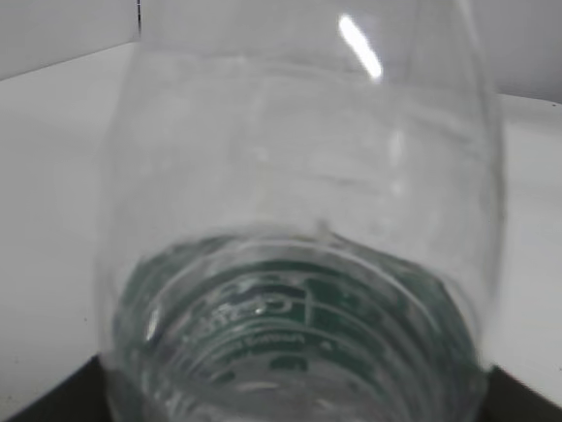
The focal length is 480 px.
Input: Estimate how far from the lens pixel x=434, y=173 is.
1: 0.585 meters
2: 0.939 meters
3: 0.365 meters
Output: 3
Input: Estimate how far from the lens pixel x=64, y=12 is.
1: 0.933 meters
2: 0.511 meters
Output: 2
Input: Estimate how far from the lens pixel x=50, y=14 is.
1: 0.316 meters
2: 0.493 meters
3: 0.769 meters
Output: 2
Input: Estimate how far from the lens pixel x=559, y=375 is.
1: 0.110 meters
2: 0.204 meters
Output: 2
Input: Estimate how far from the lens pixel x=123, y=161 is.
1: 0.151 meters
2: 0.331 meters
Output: 2
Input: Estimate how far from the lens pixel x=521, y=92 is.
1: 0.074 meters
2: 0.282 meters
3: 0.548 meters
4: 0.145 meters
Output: 3
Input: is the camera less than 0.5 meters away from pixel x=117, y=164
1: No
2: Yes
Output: 2
